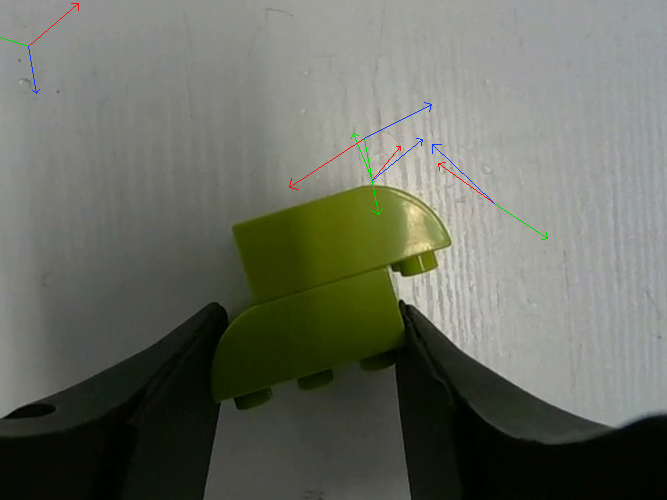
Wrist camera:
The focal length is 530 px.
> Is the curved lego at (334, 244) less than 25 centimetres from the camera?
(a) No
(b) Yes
(b) Yes
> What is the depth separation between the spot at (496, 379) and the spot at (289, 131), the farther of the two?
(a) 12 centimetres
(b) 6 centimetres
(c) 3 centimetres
(b) 6 centimetres
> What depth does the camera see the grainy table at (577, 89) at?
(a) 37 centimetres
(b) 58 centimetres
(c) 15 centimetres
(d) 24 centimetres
(c) 15 centimetres
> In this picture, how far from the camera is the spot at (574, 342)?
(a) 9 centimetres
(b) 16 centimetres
(b) 16 centimetres
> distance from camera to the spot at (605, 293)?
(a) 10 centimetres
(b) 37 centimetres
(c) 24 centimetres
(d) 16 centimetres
(d) 16 centimetres
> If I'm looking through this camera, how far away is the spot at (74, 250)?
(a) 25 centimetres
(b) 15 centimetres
(b) 15 centimetres
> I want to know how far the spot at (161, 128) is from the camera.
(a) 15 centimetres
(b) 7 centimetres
(a) 15 centimetres
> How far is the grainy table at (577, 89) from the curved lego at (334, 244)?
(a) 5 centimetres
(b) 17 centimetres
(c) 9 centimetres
(c) 9 centimetres
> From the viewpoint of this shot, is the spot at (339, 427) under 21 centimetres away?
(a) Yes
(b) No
(a) Yes
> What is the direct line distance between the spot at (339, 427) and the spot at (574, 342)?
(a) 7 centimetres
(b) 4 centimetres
(a) 7 centimetres
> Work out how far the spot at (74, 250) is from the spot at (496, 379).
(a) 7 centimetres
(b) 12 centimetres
(b) 12 centimetres
